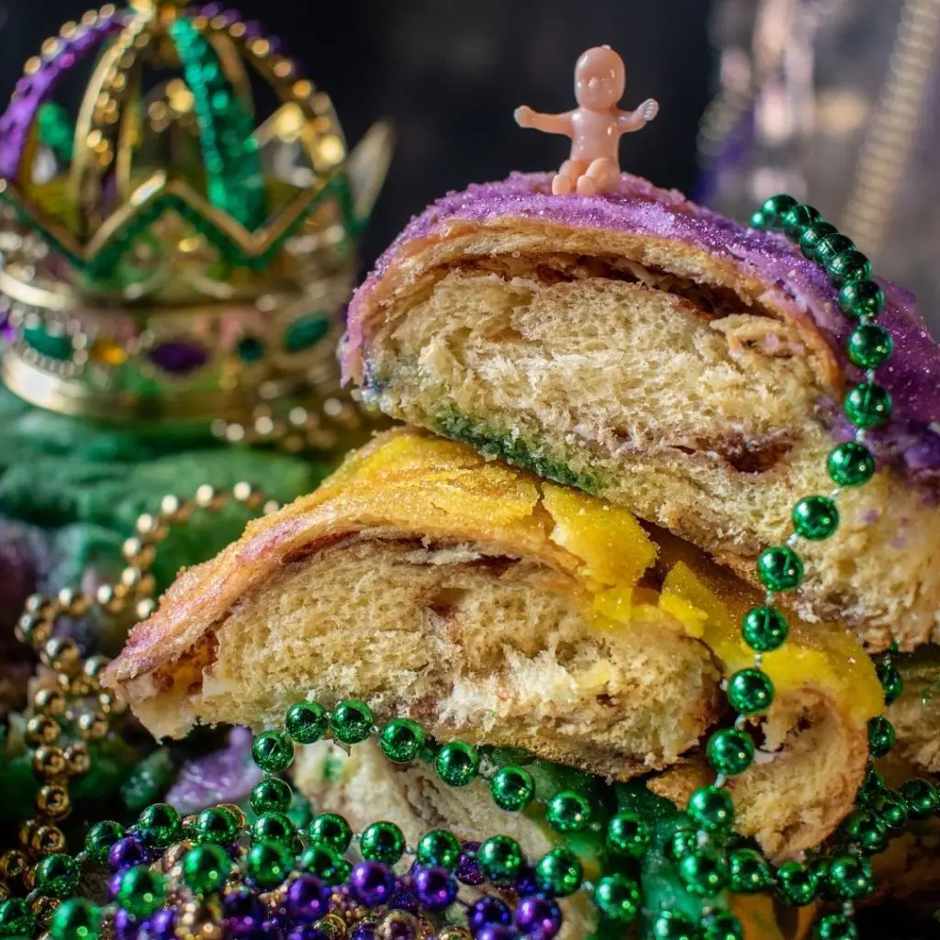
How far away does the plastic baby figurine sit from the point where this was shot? 28.1 cm
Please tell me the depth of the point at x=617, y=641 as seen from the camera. 26.0 cm
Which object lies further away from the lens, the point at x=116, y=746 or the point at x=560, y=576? The point at x=116, y=746
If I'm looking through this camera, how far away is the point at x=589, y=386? 26.8 cm
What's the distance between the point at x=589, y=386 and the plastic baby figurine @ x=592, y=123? 4.7 cm
